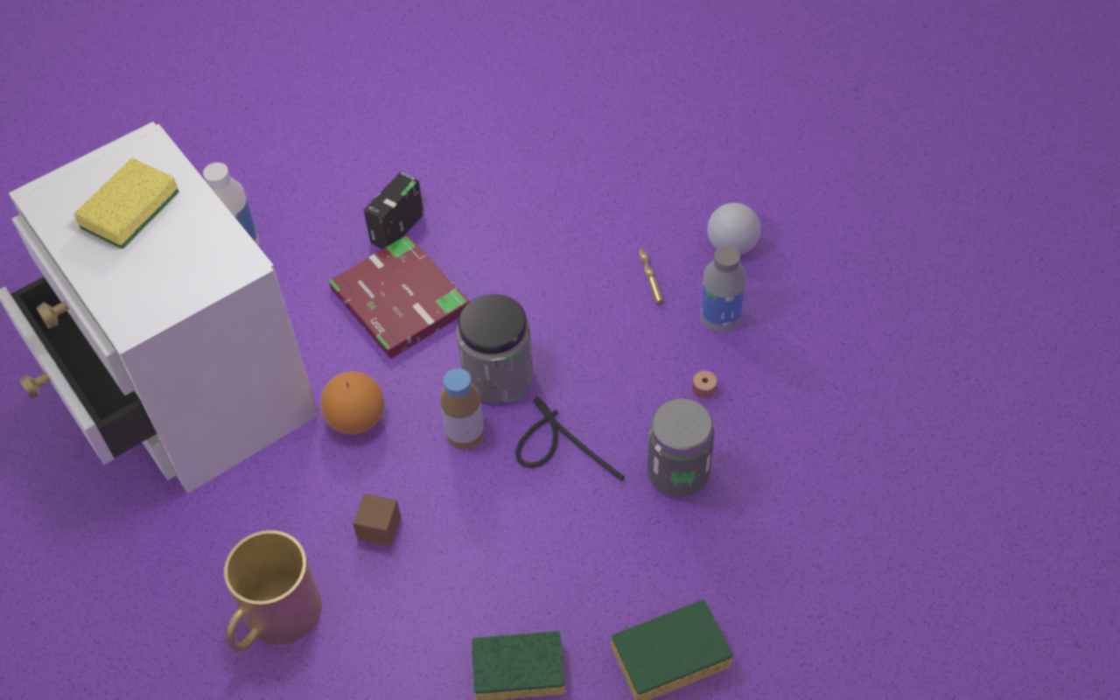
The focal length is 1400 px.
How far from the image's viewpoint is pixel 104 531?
157.8 cm

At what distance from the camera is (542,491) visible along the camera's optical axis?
1.593m

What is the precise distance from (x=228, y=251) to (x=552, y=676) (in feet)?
1.817

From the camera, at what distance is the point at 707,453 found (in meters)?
1.524

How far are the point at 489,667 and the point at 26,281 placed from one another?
0.820 m

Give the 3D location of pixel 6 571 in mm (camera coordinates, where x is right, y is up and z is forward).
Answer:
(-615, -247, 1551)

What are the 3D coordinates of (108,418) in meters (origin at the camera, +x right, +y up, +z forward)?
(-0.477, -0.073, 1.475)

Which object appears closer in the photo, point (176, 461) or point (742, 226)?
point (176, 461)

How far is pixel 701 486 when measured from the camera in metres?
1.575

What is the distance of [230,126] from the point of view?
1.948 m

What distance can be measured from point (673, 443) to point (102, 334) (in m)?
0.603

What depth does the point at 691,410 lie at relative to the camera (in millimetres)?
1526

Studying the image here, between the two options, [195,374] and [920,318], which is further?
[920,318]

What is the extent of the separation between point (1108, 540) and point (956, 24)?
841mm

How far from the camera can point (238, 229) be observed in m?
1.472

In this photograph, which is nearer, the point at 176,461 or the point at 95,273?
the point at 95,273

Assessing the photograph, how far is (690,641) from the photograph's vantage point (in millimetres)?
1448
